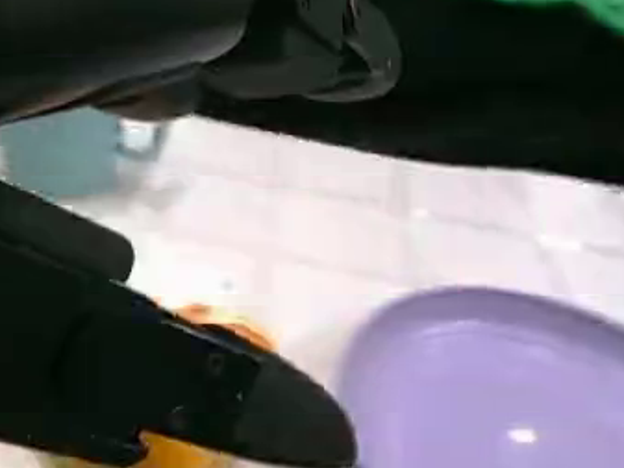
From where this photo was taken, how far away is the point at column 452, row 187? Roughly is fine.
About 0.55m
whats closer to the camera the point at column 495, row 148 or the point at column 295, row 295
The point at column 295, row 295
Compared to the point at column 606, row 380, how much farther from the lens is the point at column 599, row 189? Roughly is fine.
About 0.24m
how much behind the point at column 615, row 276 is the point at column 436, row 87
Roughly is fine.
About 0.31m
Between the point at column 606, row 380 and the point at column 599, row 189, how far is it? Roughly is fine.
About 0.28m
